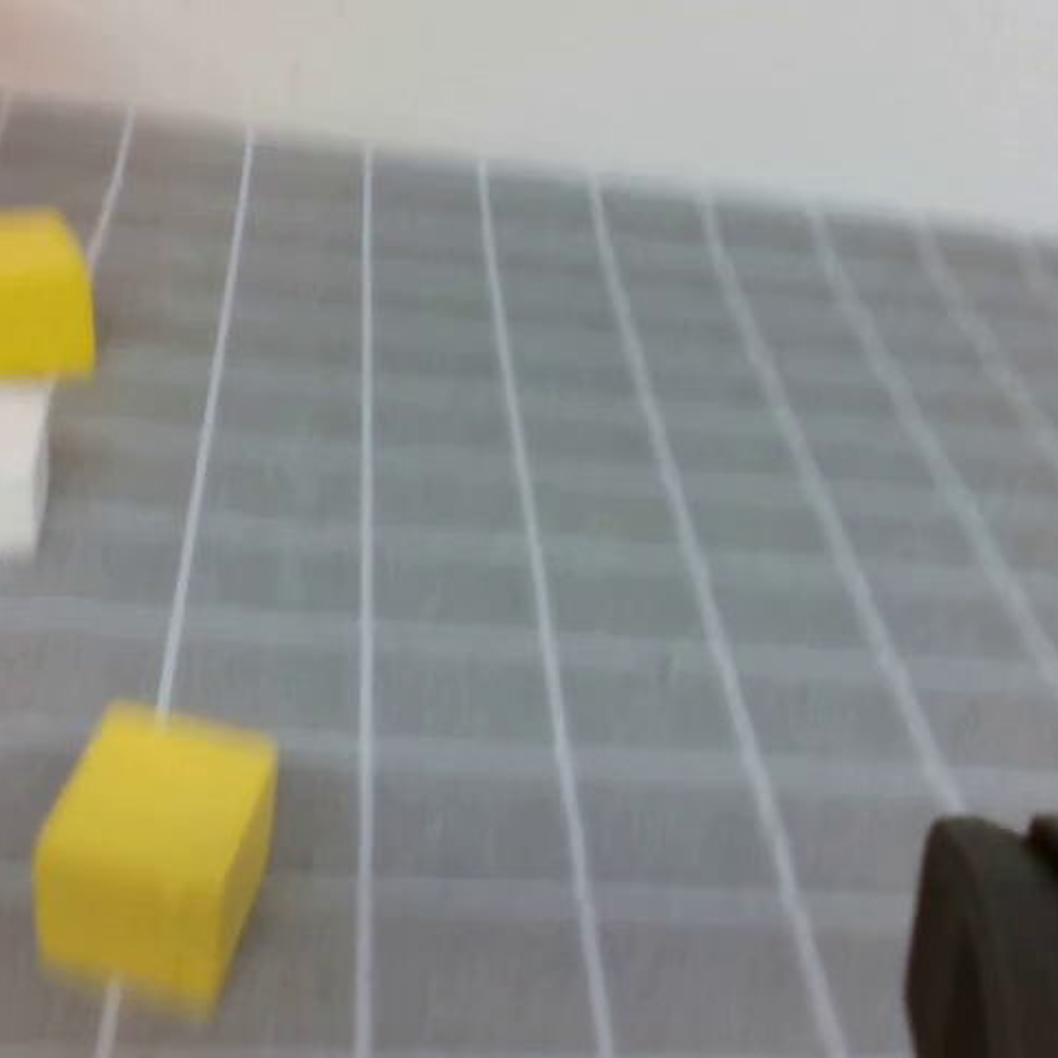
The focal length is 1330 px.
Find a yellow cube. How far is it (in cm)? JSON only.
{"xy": [153, 838], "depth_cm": 24.8}
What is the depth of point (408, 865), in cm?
29.7
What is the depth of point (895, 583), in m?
0.41
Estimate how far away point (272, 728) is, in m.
0.32
